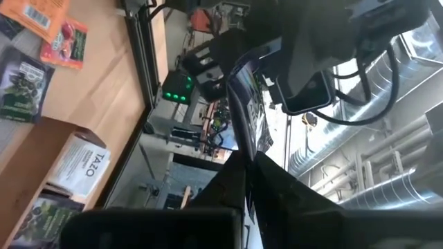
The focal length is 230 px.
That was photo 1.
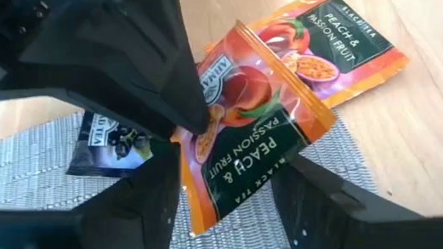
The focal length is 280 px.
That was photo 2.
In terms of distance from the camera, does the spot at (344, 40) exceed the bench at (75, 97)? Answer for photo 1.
Nope
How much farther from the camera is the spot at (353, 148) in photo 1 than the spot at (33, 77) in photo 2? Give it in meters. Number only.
3.332
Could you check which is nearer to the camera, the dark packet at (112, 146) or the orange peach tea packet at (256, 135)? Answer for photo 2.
orange peach tea packet
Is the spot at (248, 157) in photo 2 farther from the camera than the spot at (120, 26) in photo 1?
Nope
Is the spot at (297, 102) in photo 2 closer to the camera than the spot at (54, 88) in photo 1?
Yep
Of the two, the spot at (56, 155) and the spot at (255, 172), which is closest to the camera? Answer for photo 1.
spot at (255, 172)
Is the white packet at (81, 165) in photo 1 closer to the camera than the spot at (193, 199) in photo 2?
Nope
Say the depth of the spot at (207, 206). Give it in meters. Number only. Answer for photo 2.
0.108
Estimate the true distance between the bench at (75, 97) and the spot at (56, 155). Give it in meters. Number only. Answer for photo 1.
0.112
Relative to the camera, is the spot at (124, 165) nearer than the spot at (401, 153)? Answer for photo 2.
Nope
